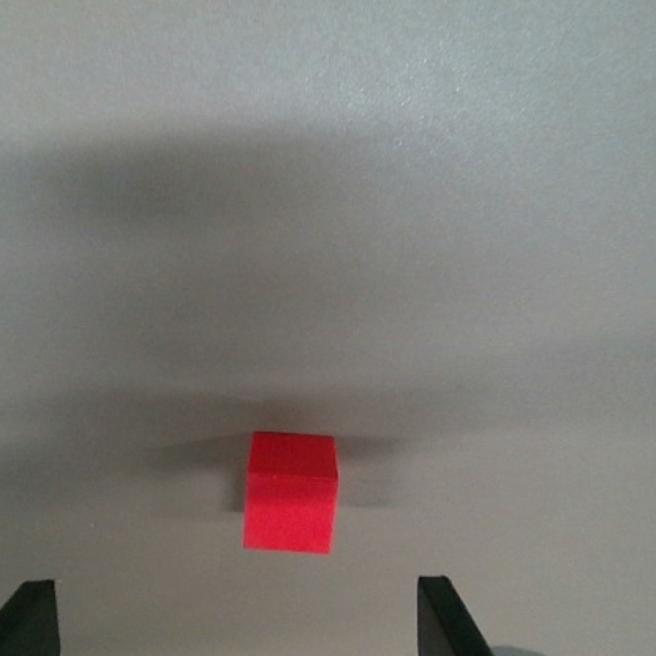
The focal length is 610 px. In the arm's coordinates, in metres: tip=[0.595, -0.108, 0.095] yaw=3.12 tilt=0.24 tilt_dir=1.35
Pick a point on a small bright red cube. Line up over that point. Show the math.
Small bright red cube: at (294, 465)
Spot straight below the gripper: (261, 422)
Offset right in the image ~ 0.014 m
Offset up in the image ~ -0.007 m
Image right, in the arm's axes = (cos(yaw), sin(yaw)) = (cos(3.12), sin(3.12)) = (-1.000, 0.022)
Image up, in the arm's axes = (-sin(yaw), cos(yaw)) = (-0.022, -1.000)
Move = offset right * image right + offset up * image up = 0.014 * (-1.000, 0.022) + (-0.007) * (-0.022, -1.000) = (-0.014, 0.007) m
Target = tip + move = (0.595, -0.108) + (-0.014, 0.007) = (0.581, -0.101) m
Distance to move = sqrt((-0.014)**2 + 0.007**2) = 0.016 m
Lined up before moving (within 0.02 m)? 0.016 < 0.02, so yes
